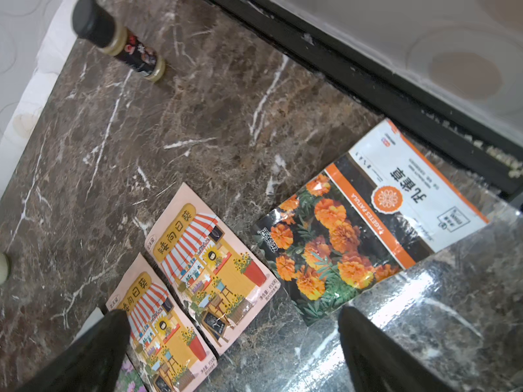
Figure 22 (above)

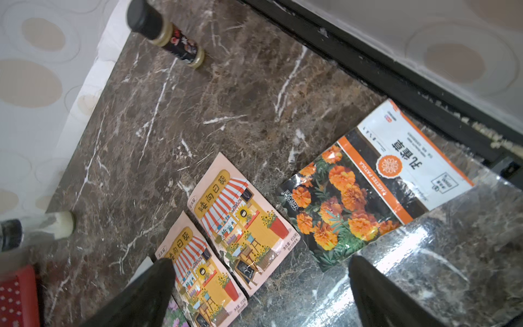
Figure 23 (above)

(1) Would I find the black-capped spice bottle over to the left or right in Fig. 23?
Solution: Left.
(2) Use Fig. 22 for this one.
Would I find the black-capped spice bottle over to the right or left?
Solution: Left.
